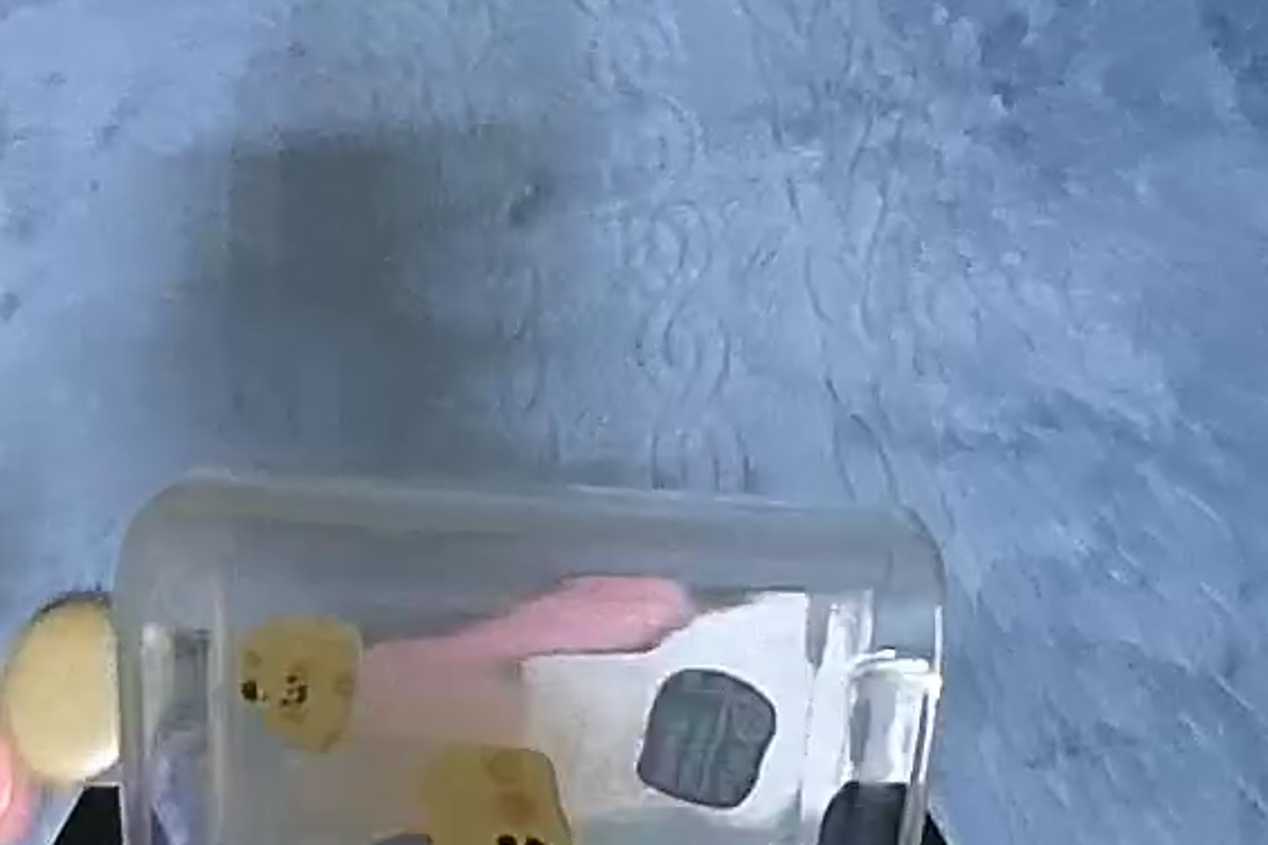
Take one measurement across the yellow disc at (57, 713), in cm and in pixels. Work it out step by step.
True size ≈ 5.0 cm
Endpoints: (53, 602), (60, 786)
Size in pixels = √((60 − 53)² + (786 − 602)²) = 184 px
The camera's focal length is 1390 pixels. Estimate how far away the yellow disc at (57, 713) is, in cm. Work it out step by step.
Distance = focal length × true size / size in pixels = 1390 × 5.0 / 184 = 37.8 cm
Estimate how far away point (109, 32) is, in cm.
42.8
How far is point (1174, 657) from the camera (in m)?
0.28
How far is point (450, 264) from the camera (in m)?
0.36
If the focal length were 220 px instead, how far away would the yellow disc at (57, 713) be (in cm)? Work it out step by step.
Distance = focal length × true size / size in pixels = 220 × 5.0 / 184 = 6.0 cm
